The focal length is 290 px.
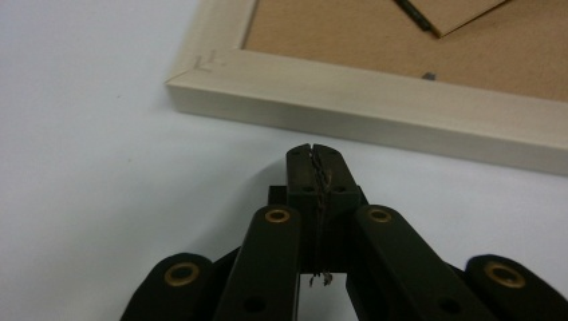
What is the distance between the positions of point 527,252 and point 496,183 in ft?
0.12

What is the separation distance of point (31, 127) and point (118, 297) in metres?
0.11

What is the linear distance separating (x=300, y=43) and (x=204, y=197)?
11.7cm

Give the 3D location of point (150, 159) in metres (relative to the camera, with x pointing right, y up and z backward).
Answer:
(-0.074, 0.001, -0.161)

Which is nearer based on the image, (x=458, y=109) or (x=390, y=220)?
(x=390, y=220)

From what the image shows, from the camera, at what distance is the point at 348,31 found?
0.20 metres

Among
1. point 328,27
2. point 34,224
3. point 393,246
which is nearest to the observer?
point 393,246

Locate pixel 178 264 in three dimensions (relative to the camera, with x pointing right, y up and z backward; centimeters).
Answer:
(-2.2, -2.2, -6.1)

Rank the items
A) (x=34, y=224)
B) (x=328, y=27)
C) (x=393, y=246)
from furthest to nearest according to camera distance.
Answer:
(x=328, y=27)
(x=34, y=224)
(x=393, y=246)

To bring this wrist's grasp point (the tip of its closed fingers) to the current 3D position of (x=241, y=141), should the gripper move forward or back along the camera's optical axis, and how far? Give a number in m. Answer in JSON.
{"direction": "forward", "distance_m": 0.055}

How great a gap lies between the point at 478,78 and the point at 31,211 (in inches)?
10.54

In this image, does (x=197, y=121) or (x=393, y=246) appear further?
(x=197, y=121)

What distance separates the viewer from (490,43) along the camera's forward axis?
19.9 centimetres

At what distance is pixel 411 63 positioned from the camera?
0.19 meters

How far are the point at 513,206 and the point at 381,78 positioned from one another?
9.8cm

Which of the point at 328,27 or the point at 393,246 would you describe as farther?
the point at 328,27

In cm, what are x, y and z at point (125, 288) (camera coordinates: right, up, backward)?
(-7.4, -6.0, -13.5)

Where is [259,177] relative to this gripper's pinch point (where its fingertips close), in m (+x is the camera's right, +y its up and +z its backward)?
(-0.023, -0.002, -0.046)

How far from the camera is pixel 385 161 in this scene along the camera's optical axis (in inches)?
6.39

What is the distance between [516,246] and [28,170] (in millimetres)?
257

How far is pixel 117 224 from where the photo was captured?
0.478 feet

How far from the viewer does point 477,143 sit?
151 millimetres

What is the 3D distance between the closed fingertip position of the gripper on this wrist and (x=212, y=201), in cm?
6.3

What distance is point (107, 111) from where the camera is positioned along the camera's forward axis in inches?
6.81

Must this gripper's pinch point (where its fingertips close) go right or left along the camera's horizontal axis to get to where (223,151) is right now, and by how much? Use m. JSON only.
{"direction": "left", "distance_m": 0.044}

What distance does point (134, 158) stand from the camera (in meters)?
0.16

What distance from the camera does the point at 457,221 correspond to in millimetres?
149
